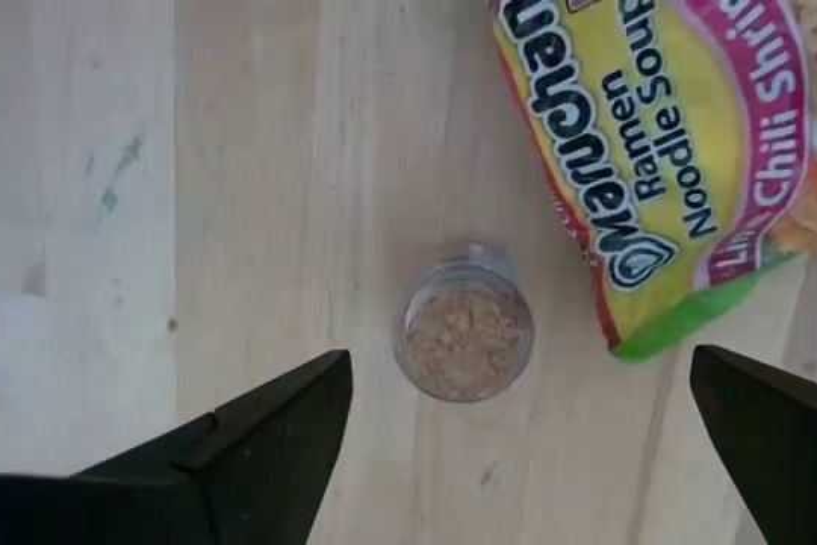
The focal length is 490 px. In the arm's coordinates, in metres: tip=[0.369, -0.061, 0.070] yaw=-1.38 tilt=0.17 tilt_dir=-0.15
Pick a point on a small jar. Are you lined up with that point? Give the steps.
Small jar: at (465, 321)
Going straight down, the gripper lands at: (508, 338)
Error right in the picture: about -0.011 m
Error up in the picture: about 0.004 m
Picture right, in the arm's axes = (cos(yaw), sin(yaw)) = (cos(-1.38), sin(-1.38)) = (0.190, -0.982)
Picture up, in the arm's axes = (-sin(yaw), cos(yaw)) = (0.982, 0.190)
Move = error right * picture right + error up * picture up = -0.011 * (0.190, -0.982) + 0.004 * (0.982, 0.190) = (0.002, 0.012) m
New position = tip + move = (0.369, -0.061) + (0.002, 0.012) = (0.371, -0.049) m
Length of the move = sqrt(0.002^2 + 0.012^2) = 0.012 m
Lined up (within 0.02 m)? 0.012 < 0.02, so yes
